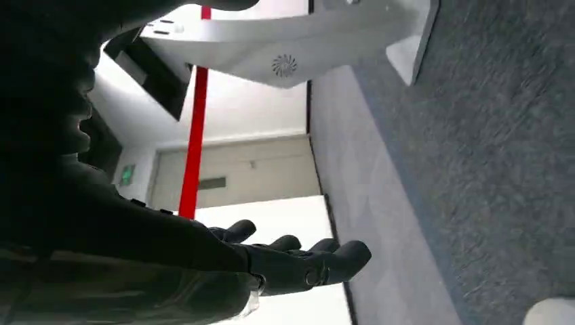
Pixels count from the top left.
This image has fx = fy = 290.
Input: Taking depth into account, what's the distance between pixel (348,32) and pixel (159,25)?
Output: 26.2 inches
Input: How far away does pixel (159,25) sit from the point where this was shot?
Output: 40.6 inches
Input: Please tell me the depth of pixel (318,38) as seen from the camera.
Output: 39.5 inches
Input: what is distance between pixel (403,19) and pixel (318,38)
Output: 11.8 inches
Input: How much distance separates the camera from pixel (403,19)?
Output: 39.3 inches
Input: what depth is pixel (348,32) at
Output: 39.4 inches
